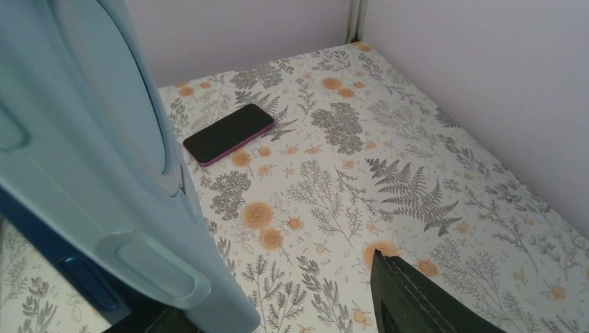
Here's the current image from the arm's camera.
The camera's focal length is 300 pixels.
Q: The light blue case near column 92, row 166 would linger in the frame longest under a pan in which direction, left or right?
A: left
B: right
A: A
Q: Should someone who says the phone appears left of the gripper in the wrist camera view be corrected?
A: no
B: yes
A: A
